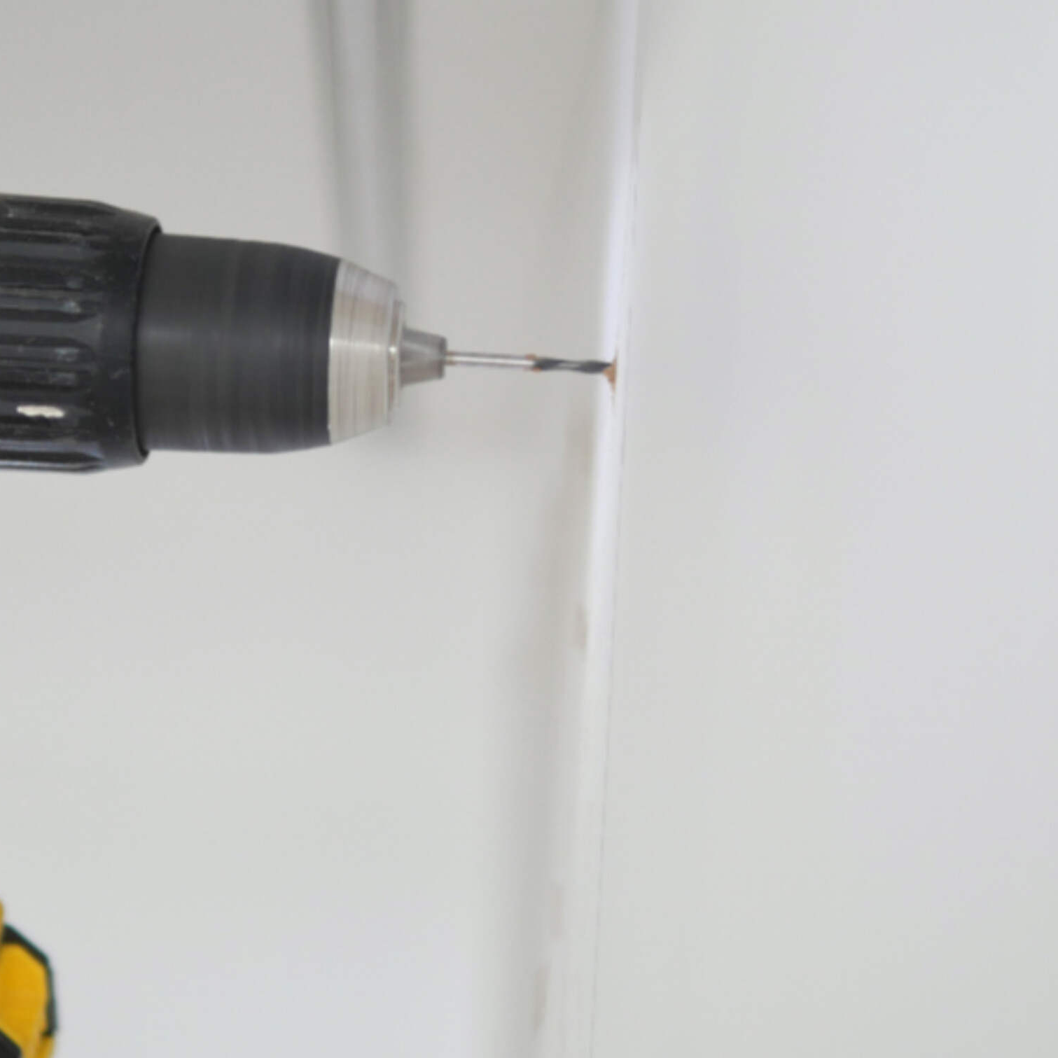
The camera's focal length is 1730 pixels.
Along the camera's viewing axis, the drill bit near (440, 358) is 0.318 m out.
